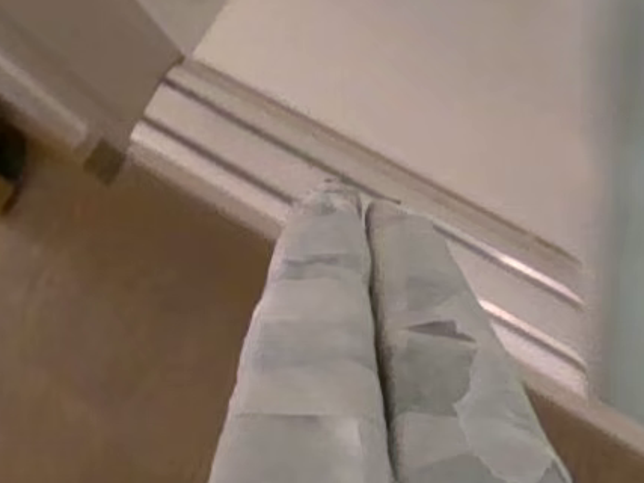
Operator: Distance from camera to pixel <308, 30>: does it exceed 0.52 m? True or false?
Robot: True
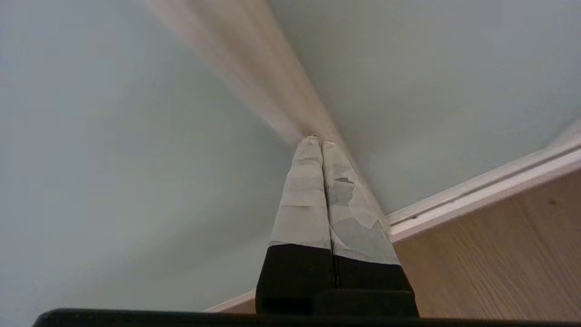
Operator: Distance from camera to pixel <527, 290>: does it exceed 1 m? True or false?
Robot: False
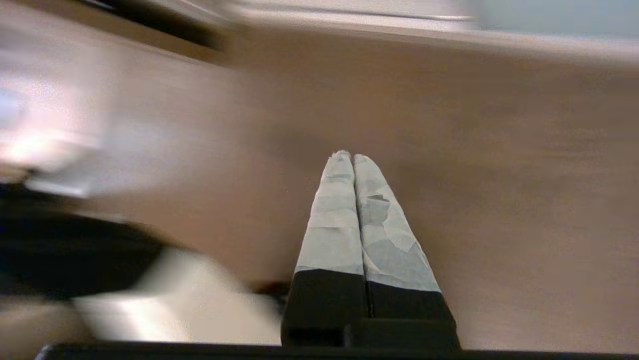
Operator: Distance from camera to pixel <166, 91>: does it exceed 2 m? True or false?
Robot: False
